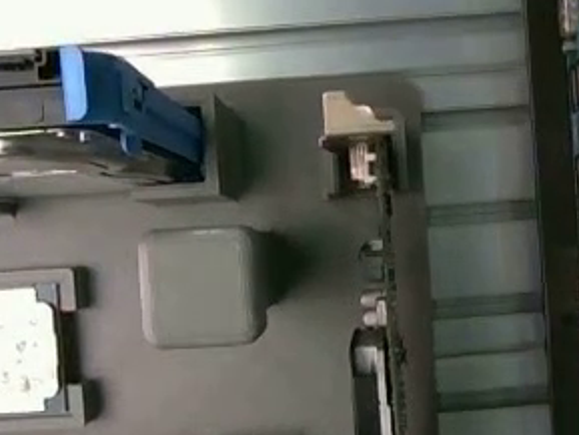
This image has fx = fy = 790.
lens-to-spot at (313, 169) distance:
32.8 centimetres.
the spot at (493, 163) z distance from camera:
32.6 centimetres.
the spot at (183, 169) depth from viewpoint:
28.5 centimetres.
